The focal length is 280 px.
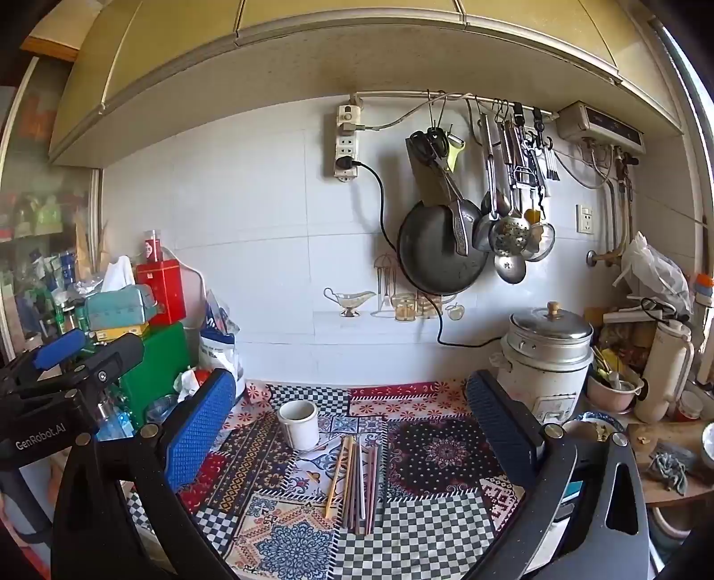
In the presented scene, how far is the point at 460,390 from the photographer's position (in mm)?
727

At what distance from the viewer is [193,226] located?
2.335ft

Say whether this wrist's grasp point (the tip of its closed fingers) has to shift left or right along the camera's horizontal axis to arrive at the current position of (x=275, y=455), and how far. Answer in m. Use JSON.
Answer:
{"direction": "left", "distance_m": 0.168}

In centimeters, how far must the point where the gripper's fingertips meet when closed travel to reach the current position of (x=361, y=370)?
65.3

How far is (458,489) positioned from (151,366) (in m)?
0.78

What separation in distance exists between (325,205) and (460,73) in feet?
1.55

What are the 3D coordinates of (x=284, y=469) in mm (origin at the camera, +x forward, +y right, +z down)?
(494, -137, 374)

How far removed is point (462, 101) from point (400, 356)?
72.8 centimetres

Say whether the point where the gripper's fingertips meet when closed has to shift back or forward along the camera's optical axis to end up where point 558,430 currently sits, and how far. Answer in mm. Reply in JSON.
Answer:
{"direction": "back", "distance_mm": 68}

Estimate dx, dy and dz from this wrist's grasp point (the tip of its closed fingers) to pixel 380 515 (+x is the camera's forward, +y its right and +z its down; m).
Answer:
(0.242, 0.056, 0.356)

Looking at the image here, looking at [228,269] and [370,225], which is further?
[228,269]

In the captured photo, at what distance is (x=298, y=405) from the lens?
1.983ft

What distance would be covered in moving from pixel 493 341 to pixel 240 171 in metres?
0.85

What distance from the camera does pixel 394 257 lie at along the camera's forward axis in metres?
0.68

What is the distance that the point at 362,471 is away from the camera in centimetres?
48.4

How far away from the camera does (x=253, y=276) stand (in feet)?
2.39

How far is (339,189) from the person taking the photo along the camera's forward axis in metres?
0.66

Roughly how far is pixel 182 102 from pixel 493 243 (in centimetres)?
84.3

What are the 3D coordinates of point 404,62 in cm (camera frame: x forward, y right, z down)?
(41.5, 11.7, -48.4)

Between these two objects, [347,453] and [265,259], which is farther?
[265,259]

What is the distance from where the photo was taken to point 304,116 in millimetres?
616

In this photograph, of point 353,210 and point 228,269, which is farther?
point 228,269

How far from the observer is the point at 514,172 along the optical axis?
1.654 ft

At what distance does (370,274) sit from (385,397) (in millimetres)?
355

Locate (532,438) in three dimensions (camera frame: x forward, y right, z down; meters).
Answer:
(0.061, 0.055, 0.043)
